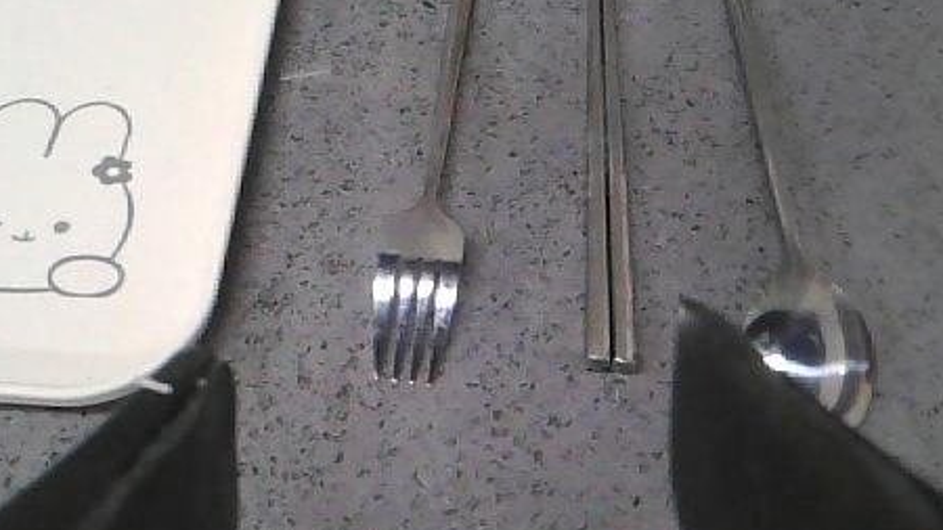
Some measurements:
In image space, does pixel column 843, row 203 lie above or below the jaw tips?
Above

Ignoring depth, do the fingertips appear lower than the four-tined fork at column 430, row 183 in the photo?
Yes

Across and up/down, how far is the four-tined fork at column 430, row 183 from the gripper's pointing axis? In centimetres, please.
Left 0.7 cm, down 5.6 cm

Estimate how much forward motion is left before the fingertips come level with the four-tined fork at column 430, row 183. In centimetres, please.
About 19.8 cm

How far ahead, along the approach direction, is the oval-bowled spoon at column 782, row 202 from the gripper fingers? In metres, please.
About 0.198 m

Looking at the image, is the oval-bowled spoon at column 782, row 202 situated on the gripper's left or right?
Right

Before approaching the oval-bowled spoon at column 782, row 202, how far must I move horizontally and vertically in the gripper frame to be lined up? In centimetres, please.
Right 10.2 cm, down 6.2 cm

